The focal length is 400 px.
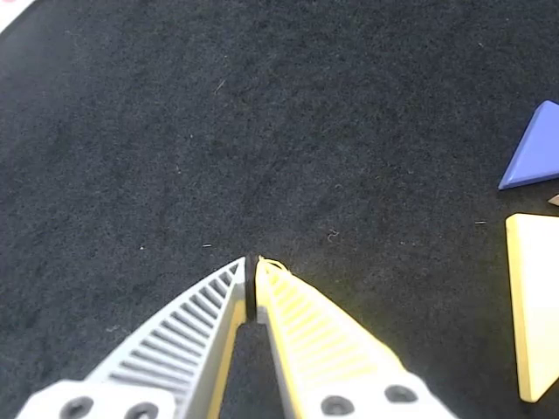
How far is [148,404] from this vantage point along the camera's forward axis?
0.229 feet

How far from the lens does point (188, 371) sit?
82 millimetres

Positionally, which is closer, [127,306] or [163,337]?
[163,337]

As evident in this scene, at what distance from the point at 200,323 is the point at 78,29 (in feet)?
0.551

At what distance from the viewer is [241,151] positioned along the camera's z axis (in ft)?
0.563

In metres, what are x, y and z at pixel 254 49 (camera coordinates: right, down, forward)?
(-0.007, -0.074, 0.189)

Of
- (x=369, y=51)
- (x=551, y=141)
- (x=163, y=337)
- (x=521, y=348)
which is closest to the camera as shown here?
(x=163, y=337)

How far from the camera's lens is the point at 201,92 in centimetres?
18.2

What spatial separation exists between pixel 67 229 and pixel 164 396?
0.112m

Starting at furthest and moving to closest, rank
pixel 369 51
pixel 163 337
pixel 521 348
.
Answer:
pixel 369 51
pixel 521 348
pixel 163 337

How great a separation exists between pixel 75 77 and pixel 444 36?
0.175m

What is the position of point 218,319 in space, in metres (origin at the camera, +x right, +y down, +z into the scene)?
(-0.013, 0.029, 0.099)

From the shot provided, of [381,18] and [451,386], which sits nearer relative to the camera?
[451,386]

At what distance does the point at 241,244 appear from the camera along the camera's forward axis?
15.8 cm

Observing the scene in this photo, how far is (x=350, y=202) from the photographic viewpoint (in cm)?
16.4

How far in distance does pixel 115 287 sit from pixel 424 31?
0.593 ft

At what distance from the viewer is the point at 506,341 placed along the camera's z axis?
146 millimetres

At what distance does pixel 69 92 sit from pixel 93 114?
0.018 meters

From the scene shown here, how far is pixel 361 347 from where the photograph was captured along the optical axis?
3.54 inches

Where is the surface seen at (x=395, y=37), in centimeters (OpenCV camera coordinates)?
(6.0, -8.0, 19.1)

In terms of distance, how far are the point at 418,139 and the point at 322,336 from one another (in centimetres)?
11.1

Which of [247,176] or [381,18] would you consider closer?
[247,176]

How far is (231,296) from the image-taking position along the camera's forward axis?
0.365ft
